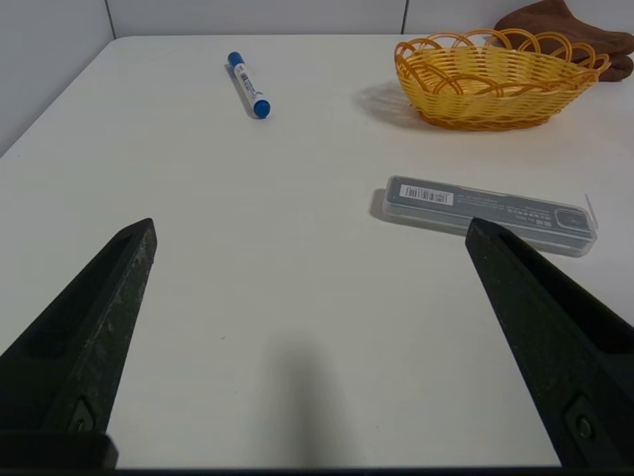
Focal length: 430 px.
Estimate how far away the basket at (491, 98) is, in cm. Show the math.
True size ≈ 15.7 cm
Edges: (399, 81), (597, 77)
Size in pixels = √((597 - 399)² + (81 - 77)²) = 198 px
Distance = focal length × true size / size in pixels = 430 × 15.7 / 198 = 34.1 cm
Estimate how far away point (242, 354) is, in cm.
21.8
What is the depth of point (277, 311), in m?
0.237
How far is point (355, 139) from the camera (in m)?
0.373
